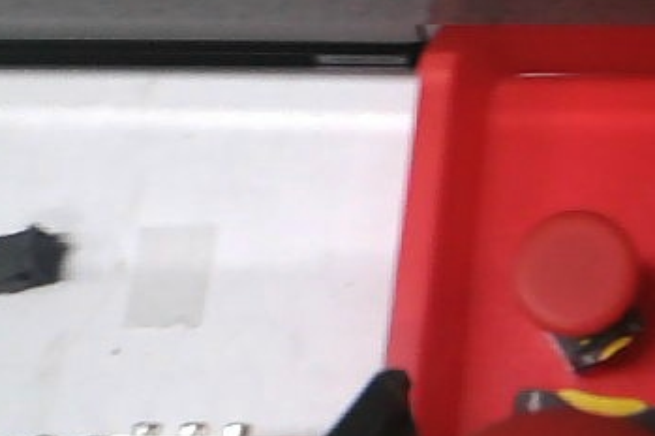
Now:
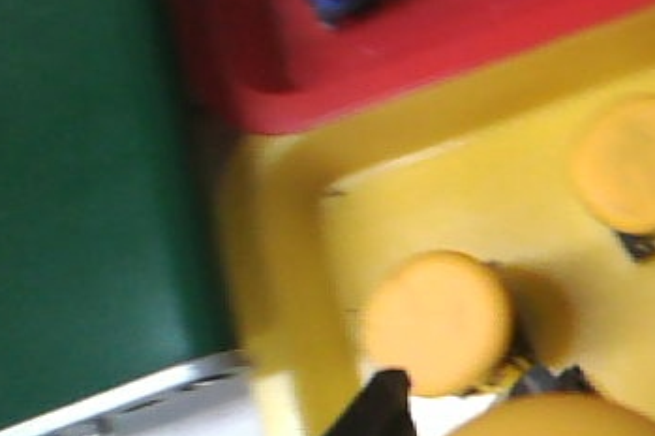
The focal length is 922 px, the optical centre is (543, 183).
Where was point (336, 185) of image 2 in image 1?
out of view
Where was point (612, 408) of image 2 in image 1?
moved
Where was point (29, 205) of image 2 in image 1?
out of view
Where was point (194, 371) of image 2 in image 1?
out of view
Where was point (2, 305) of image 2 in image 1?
out of view
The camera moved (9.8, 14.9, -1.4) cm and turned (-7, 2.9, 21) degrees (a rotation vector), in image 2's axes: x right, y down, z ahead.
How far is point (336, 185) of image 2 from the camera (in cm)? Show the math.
In image 1: out of view, so can't triangulate
Estimated depth ~ 32.7 cm
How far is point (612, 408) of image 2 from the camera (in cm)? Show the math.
In image 1: it moved, so can't triangulate
Estimated depth ~ 9.4 cm
